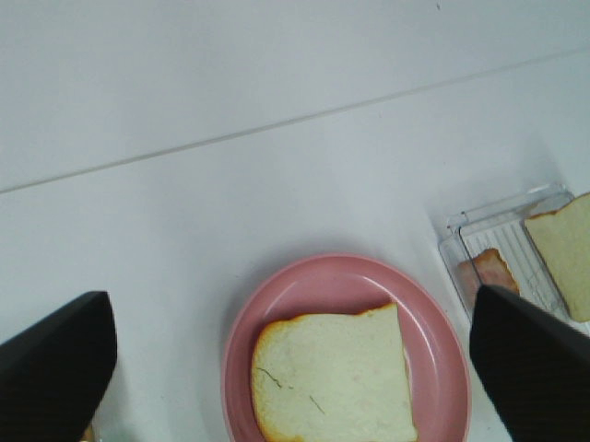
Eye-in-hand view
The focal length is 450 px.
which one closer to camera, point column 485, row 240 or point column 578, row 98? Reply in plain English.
Point column 485, row 240 is closer to the camera.
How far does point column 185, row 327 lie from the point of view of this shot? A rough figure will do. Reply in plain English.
The depth is 393 millimeters.
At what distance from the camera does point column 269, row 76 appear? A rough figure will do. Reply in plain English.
Around 481 millimeters.
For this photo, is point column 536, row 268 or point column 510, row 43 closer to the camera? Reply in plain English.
Point column 536, row 268 is the nearer one.
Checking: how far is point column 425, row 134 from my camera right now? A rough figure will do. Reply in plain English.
Its depth is about 491 millimeters.
